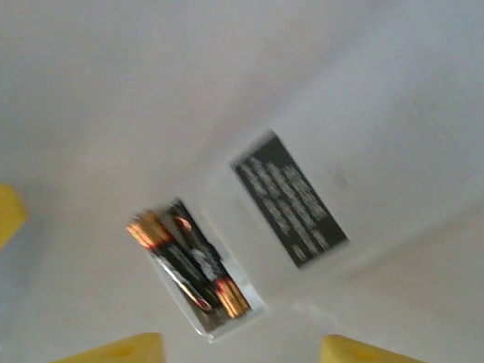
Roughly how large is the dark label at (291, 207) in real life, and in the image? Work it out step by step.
Physical size: about 3.5 cm
Edge pixels: (254, 150), (322, 253)
Apparent size = sqrt((322 - 254)^2 + (253 - 150)^2) = 123 px
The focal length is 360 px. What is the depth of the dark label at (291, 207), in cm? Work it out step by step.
Distance = focal length * physical size / apparent size = 360 * 3.5 / 123 = 10.2 cm
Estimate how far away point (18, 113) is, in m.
0.174
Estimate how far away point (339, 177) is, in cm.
9.6
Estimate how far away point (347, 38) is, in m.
0.105
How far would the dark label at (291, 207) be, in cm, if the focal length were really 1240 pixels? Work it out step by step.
Distance = focal length * physical size / apparent size = 1240 * 3.5 / 123 = 35.3 cm
